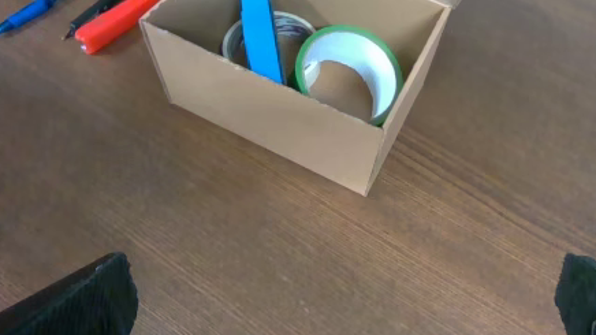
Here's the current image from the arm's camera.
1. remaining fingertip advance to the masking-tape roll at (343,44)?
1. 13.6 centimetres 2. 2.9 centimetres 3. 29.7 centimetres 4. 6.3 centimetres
3
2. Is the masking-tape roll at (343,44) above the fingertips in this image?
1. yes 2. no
1
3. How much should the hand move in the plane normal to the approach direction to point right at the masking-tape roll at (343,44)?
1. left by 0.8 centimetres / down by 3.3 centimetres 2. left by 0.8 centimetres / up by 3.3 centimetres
1
